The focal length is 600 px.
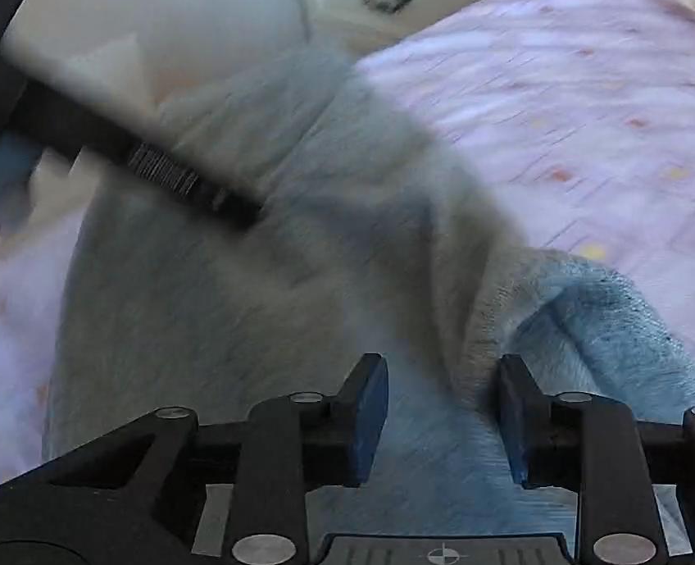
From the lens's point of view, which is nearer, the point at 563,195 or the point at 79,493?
the point at 79,493

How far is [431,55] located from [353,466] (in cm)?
40.0

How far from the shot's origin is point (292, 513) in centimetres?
6.7

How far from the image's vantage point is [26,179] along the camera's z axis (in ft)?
0.668

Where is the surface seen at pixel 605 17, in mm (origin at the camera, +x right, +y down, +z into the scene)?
(226, -237, 473)

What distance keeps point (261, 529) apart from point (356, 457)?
0.028 meters

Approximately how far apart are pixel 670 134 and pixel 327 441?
31.2 cm

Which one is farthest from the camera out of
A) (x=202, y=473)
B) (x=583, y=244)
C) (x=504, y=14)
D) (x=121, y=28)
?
(x=121, y=28)

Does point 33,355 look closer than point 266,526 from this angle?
No

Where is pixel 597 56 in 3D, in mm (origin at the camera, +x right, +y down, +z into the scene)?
(186, -171, 410)

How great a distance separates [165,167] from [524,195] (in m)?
0.170

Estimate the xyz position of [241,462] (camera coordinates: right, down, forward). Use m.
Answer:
(-0.015, 0.024, 0.078)

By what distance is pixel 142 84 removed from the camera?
1.056 meters

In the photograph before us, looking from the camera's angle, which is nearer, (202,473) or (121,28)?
(202,473)

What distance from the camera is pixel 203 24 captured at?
1.063m

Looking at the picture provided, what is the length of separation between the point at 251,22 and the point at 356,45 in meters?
0.219

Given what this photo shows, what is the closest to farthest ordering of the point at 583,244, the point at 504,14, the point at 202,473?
the point at 202,473
the point at 583,244
the point at 504,14

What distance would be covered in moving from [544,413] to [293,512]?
0.153 feet

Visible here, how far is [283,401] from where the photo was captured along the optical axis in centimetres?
9.6

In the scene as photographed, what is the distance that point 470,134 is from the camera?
0.338 m

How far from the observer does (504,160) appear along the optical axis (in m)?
0.313

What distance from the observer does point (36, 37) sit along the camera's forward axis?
0.881m

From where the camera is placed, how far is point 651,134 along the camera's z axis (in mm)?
315
